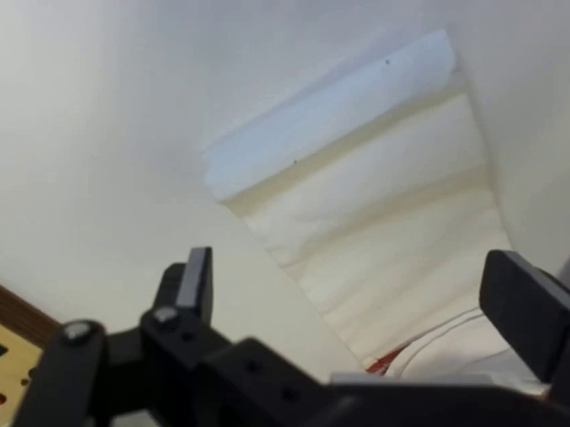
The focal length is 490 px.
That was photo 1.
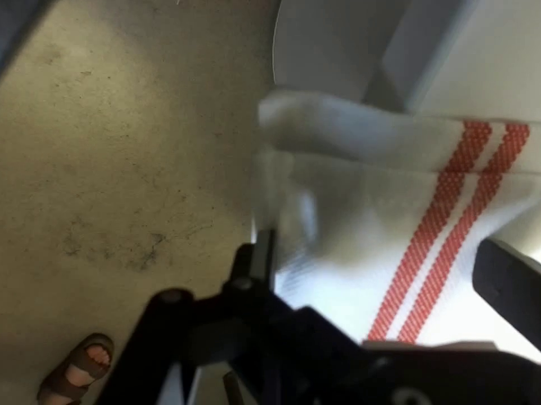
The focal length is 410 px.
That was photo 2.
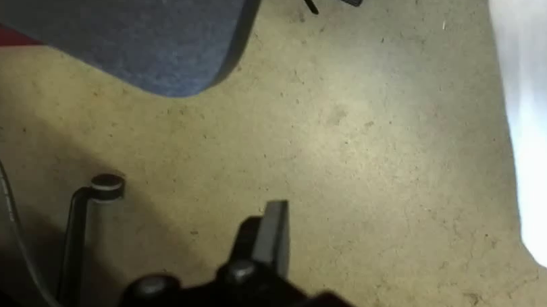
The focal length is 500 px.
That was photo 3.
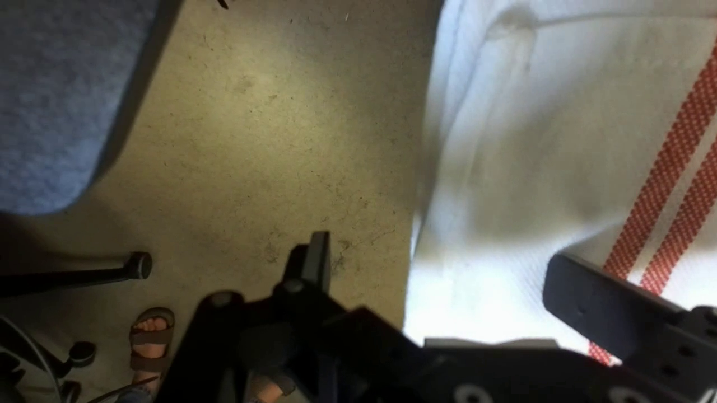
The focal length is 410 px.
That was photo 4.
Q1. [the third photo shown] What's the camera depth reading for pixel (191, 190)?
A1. about 1.163 m

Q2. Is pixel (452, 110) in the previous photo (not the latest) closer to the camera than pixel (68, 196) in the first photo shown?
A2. no

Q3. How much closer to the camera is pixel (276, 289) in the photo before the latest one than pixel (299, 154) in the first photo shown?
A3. 0.178 m

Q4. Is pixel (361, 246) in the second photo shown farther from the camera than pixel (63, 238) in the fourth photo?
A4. no

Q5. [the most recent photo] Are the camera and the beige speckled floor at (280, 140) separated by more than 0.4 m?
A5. yes

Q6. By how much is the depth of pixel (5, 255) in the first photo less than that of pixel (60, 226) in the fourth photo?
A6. 0.767 m

